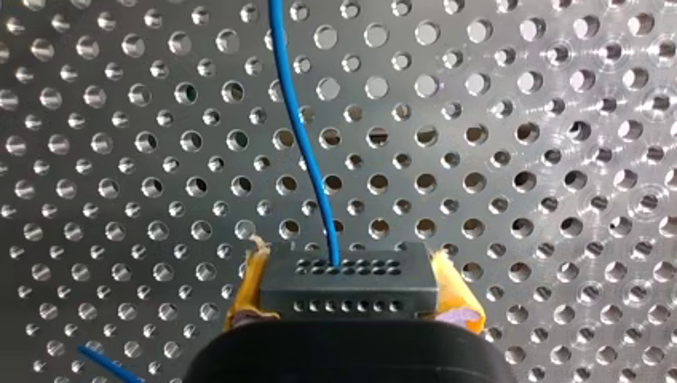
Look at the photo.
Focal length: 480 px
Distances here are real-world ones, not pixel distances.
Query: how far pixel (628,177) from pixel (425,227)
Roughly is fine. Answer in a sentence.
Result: The actual distance between pixel (628,177) and pixel (425,227) is close to 9 centimetres.
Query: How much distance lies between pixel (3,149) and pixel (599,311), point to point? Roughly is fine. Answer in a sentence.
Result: Taking depth into account, pixel (3,149) and pixel (599,311) are 27 centimetres apart.
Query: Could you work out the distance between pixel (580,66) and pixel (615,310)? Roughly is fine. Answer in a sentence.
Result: Going straight from pixel (580,66) to pixel (615,310) covers 11 centimetres.
